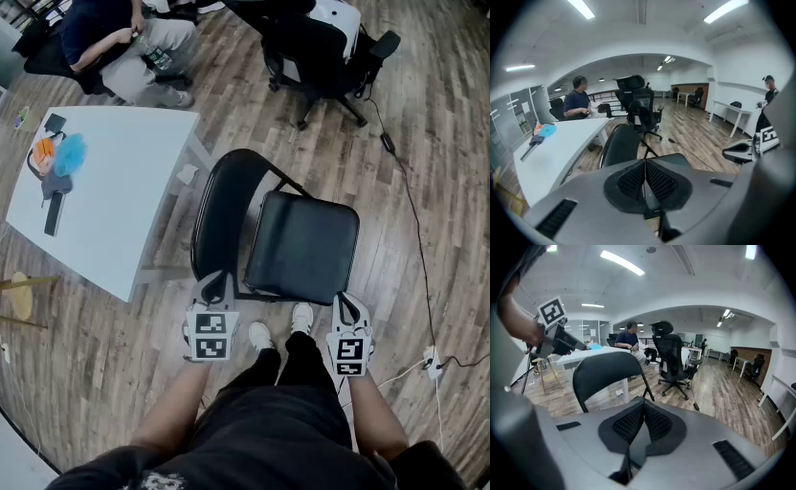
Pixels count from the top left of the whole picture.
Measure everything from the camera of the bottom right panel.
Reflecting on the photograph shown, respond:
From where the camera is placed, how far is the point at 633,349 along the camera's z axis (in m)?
1.583

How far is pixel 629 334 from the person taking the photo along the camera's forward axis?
1467 mm
